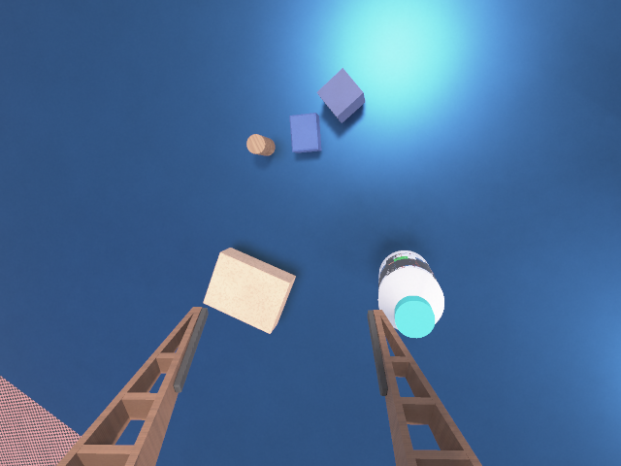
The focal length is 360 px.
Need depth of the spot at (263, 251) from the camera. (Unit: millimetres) 434 mm.
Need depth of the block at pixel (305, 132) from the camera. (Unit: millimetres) 380 mm.
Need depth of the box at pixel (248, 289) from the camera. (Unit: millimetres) 411 mm.
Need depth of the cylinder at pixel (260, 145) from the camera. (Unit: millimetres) 378 mm.
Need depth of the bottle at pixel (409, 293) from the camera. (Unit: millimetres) 294 mm.
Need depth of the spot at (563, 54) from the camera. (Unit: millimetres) 346 mm.
